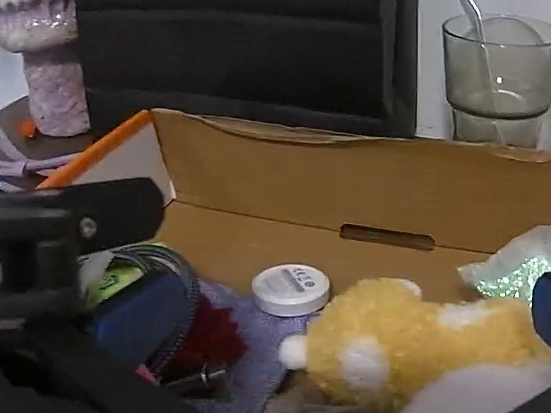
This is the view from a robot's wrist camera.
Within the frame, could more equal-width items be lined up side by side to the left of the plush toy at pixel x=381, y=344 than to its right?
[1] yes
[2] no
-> [1]
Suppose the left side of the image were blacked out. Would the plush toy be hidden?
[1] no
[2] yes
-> [1]
